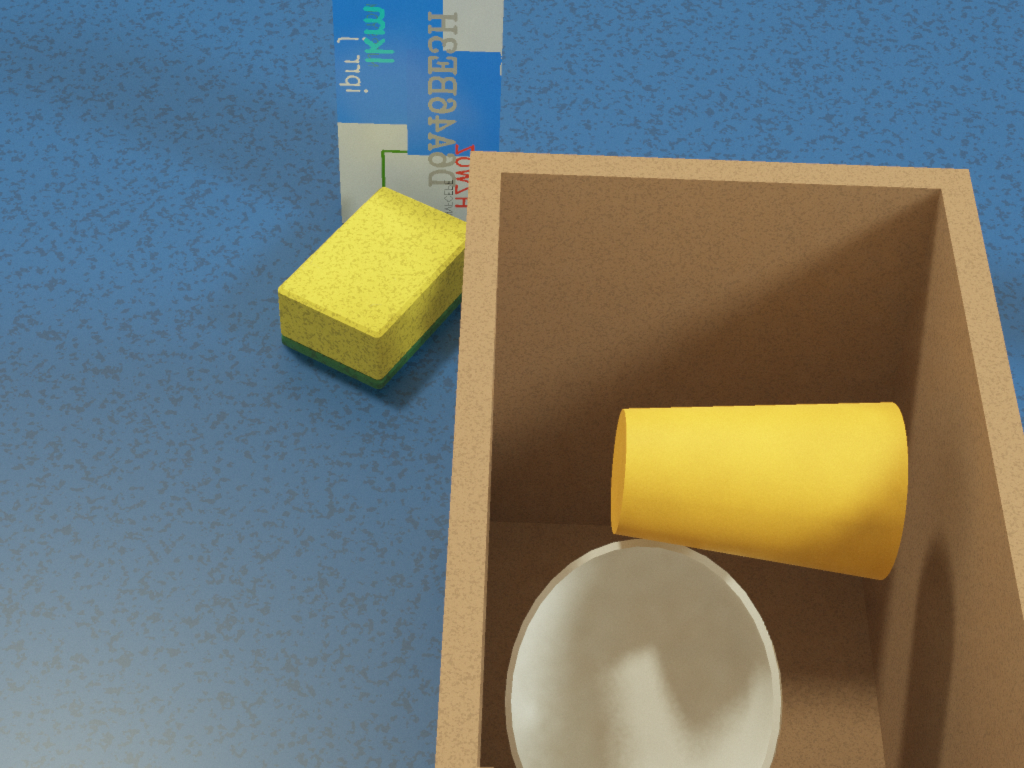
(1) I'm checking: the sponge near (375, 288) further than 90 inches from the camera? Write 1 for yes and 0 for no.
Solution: 0
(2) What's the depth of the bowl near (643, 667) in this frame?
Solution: 30.8 inches
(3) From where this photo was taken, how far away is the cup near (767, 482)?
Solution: 28.4 inches
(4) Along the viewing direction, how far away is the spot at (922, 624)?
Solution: 31.3 inches
